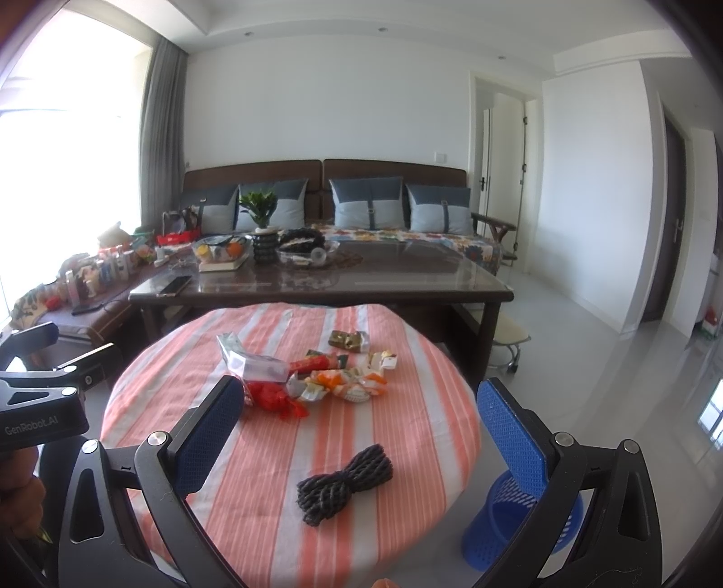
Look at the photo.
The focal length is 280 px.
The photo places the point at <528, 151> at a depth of 2.36 m.
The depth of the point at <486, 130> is 2.85 m.
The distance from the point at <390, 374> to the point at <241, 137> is 2.47 m.
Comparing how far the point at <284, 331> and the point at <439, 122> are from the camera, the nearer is the point at <284, 331>.
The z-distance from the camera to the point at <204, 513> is 0.22 m.
